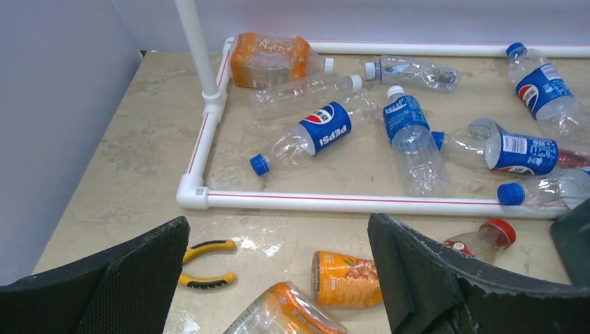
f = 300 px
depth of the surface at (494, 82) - 23.7 inches
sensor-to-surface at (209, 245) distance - 16.2 inches
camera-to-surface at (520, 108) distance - 22.2 inches
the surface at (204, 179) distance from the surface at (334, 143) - 8.8 inches
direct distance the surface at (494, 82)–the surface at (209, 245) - 24.4 inches
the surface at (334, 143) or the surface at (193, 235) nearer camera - the surface at (193, 235)
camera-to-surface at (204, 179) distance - 19.0 inches
